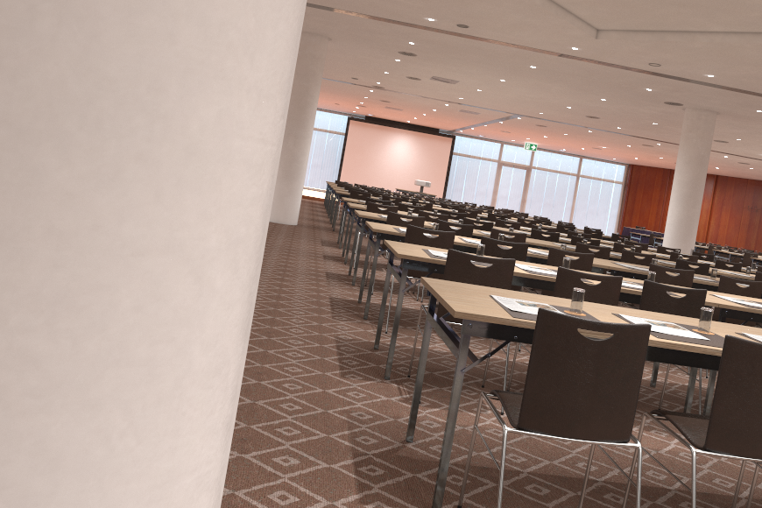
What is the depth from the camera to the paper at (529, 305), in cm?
352.9
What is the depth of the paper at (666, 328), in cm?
361.9
